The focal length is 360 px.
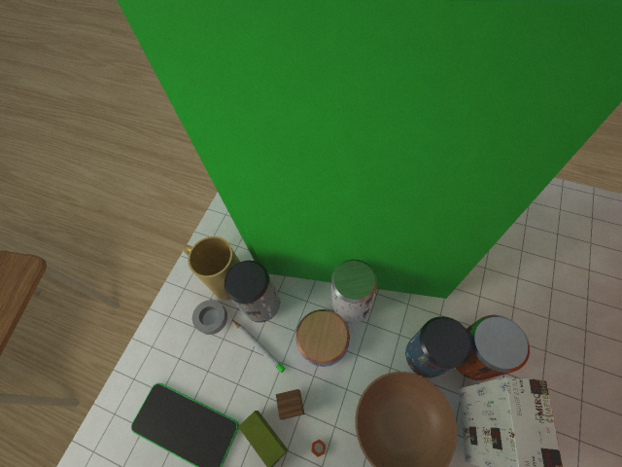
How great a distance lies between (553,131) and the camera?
0.265 metres

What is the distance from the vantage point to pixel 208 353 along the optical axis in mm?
599

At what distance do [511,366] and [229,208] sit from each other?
41.2cm

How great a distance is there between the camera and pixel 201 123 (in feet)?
1.056

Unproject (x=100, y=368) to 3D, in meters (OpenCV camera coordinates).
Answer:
(-0.826, 0.529, 1.421)

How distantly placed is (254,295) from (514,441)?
0.345m

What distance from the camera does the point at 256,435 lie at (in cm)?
51.5

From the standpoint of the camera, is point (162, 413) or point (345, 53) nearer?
point (345, 53)

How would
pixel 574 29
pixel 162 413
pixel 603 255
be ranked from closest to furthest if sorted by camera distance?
pixel 574 29 < pixel 162 413 < pixel 603 255

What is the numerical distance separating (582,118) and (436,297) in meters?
0.412

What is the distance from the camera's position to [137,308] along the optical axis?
1523 mm

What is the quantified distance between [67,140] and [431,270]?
2.187 metres

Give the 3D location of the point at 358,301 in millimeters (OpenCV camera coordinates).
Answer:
(65, 93, 500)

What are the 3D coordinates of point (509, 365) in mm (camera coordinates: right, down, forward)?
(252, 167, 460)

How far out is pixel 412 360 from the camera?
533mm

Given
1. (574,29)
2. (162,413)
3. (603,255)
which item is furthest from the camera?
(603,255)

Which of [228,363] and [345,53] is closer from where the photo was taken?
[345,53]

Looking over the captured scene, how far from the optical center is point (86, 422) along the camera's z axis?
1.850 feet

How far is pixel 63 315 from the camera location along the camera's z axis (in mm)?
1531

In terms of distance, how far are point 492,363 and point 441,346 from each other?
6.7cm

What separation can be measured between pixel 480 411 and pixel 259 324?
0.348m

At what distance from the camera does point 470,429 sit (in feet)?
1.613
